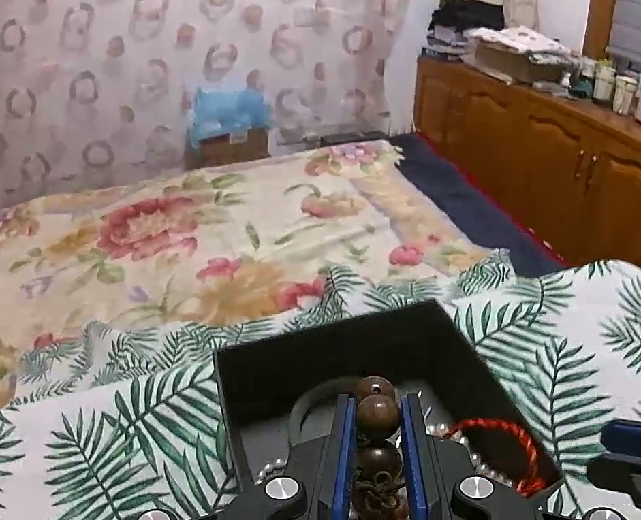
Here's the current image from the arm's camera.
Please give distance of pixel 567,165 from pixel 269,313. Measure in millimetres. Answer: 1201 millimetres.
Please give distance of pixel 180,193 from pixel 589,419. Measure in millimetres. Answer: 1116 millimetres.
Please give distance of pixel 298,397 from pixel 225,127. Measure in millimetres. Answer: 1737 millimetres.
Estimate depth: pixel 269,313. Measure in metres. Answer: 0.718 metres.
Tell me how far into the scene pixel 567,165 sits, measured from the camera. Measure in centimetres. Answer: 128.7 centimetres.
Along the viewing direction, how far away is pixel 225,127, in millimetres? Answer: 1782 millimetres.
